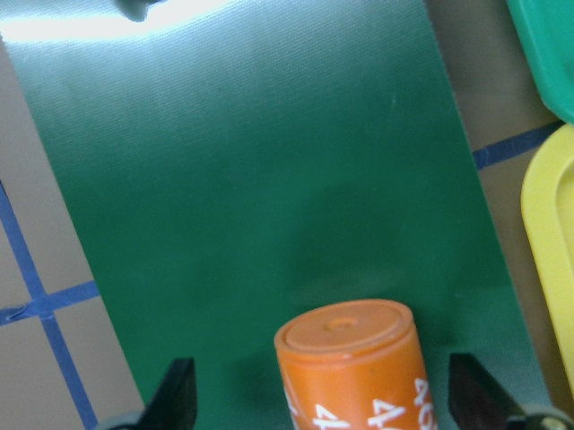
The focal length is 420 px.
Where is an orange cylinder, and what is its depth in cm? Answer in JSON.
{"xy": [350, 356], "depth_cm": 12.0}
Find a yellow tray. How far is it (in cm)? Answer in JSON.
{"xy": [549, 181], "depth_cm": 17.7}
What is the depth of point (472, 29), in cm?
20.1
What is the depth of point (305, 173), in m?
0.151
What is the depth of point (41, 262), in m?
0.246
